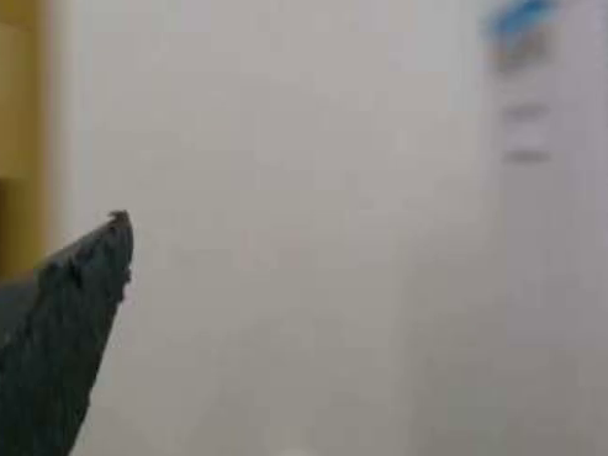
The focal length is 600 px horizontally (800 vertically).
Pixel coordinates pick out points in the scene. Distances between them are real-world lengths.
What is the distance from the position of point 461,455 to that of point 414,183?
1.668 feet

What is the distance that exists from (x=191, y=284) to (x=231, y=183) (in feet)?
0.550

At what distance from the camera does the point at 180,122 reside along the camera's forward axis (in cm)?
114.8

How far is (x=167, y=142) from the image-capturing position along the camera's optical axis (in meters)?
1.135

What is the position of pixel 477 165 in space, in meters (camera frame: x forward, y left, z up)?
(1.469, -0.433, 0.117)

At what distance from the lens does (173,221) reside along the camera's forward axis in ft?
3.718

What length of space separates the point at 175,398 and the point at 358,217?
1.570 feet

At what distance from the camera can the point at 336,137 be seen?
51.21 inches

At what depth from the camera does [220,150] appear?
118.1 centimetres

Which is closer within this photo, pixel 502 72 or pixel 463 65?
pixel 502 72

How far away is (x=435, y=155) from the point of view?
142.6 cm

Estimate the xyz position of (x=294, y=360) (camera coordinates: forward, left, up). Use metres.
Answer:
(1.233, 0.019, -0.204)

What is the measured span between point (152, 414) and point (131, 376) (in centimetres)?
6.7

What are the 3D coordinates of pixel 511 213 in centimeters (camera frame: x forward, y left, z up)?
(101.2, -35.7, 1.9)

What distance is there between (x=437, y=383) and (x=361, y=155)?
1.449 feet

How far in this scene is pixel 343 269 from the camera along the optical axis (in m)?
1.289

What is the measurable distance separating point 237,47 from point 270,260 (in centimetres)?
32.9

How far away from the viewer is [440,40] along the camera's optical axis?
1458 millimetres

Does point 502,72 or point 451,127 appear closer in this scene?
point 502,72

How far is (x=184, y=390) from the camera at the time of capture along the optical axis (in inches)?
44.67
